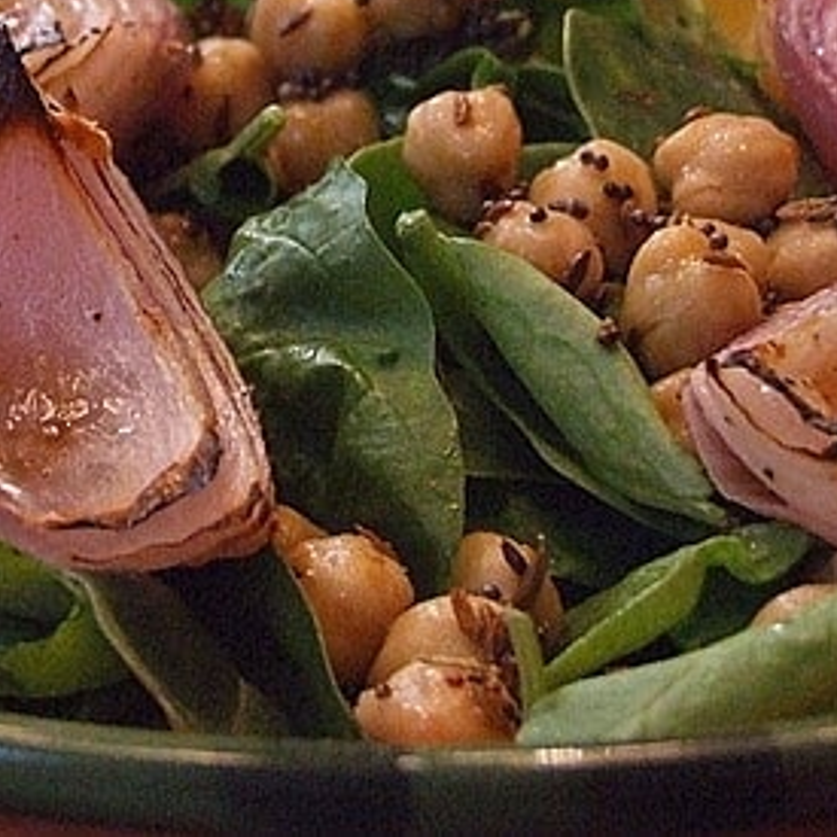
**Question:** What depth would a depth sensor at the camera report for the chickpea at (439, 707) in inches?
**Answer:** 11.9 in

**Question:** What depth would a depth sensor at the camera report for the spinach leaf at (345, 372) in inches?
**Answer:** 13.4 in

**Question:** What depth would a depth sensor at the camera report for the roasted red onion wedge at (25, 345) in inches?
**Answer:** 12.9 in

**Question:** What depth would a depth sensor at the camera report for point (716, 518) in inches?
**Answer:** 12.9 in

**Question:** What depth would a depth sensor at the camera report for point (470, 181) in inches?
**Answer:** 14.4 in

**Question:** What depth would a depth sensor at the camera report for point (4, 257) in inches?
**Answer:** 12.9 in

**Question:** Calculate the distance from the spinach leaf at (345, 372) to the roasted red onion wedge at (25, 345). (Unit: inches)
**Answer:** 1.2 in

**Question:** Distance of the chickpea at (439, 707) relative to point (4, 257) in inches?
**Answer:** 2.1 in

